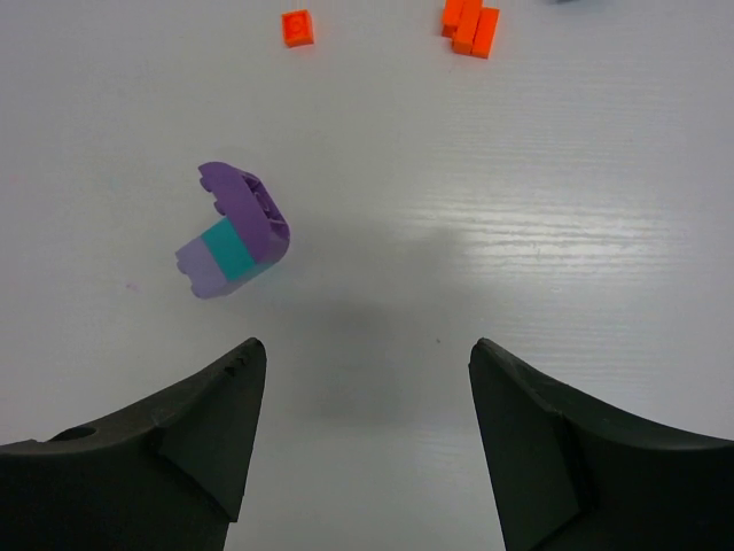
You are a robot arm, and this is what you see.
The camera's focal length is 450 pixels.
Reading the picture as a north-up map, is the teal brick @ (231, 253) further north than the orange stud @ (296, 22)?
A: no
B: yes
A: no
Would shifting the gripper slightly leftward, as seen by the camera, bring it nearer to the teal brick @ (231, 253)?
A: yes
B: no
A: yes
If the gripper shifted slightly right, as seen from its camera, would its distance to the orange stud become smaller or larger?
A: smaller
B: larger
B: larger
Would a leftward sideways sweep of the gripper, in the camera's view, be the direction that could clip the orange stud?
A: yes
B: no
A: yes
